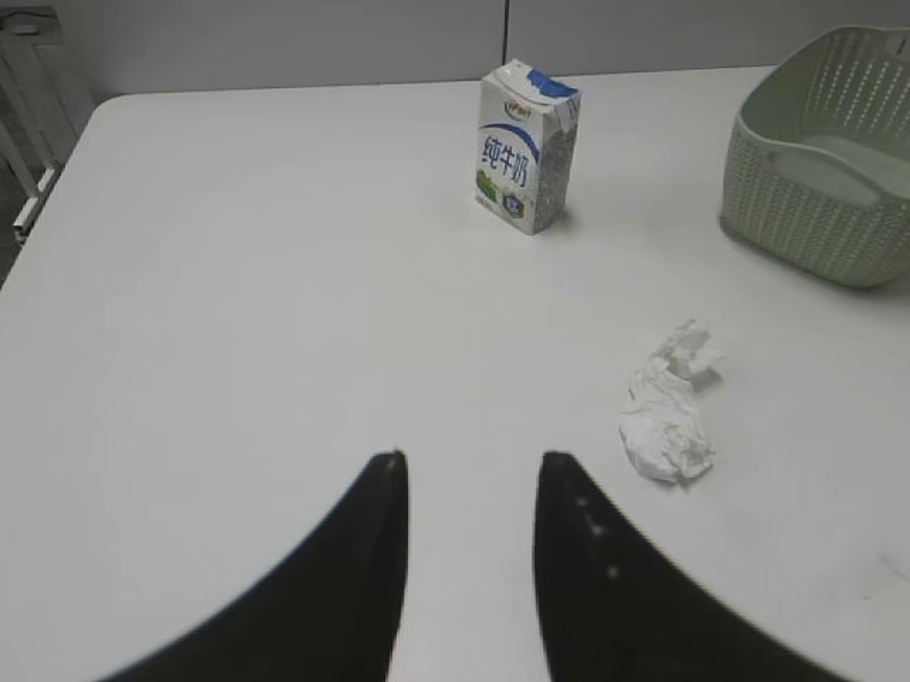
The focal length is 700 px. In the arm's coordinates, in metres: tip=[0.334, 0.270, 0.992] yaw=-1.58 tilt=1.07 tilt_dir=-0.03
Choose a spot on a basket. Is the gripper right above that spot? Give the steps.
Basket: pixel (796, 192)
Going straight down, the gripper lands: below the image
Error right in the image ≈ 0.218 m
Error up in the image ≈ 0.305 m
Image right, in the arm's axes = (cos(yaw), sin(yaw)) = (cos(-1.58), sin(-1.58)) = (-0.009, -1.000)
Image up, in the arm's axes = (-sin(yaw), cos(yaw)) = (1.000, -0.009)
Move = error right · image right + error up · image up = 0.218 · (-0.009, -1.000) + 0.305 · (1.000, -0.009) = (0.303, -0.221) m
New position = tip + move = (0.334, 0.270) + (0.303, -0.221) = (0.637, 0.049) m
Distance to move = √(0.303² + (-0.221)²) = 0.375 m
Lined up (within 0.02 m)? 0.375 ≥ 0.02, so no
